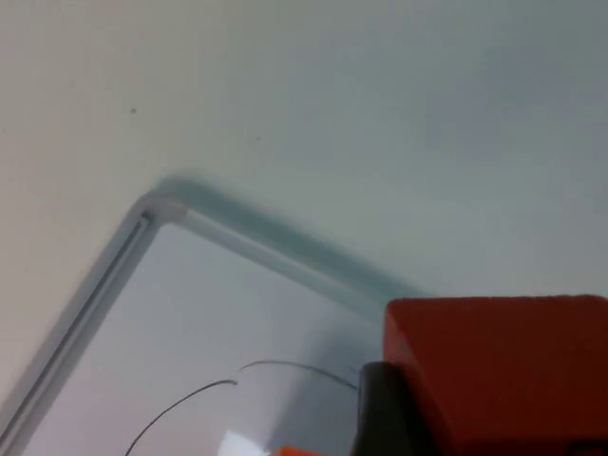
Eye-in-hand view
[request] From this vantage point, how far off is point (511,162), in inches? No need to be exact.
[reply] From where the picture was taken, point (511,162) is about 16 in away.
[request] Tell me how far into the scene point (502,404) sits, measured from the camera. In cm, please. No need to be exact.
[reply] Measured from the camera, point (502,404) is 10 cm away.
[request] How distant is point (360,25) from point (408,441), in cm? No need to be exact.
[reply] Going straight from point (408,441) to point (360,25) covers 38 cm.
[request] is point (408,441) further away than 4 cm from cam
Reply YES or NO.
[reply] YES
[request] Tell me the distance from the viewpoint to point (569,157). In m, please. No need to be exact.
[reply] The depth of point (569,157) is 0.42 m.
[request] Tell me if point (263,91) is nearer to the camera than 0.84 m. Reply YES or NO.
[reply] YES
